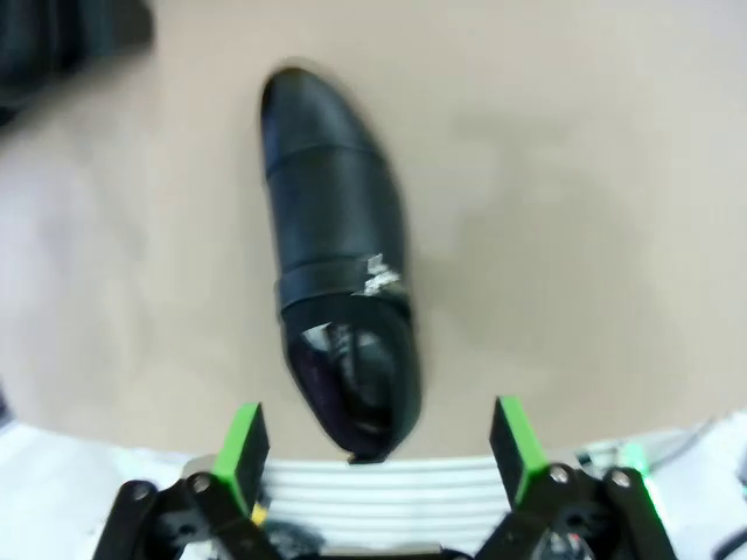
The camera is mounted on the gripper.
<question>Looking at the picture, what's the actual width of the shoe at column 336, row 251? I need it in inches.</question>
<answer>Something like 3.1 in.</answer>
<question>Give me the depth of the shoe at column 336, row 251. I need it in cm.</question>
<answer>The camera is 24.0 cm from the shoe at column 336, row 251.</answer>
